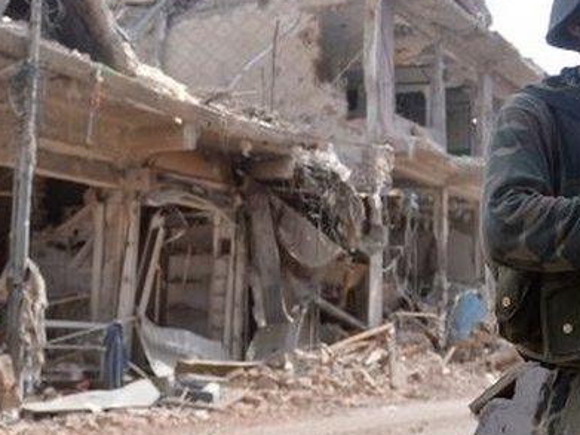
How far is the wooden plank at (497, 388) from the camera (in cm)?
352.1
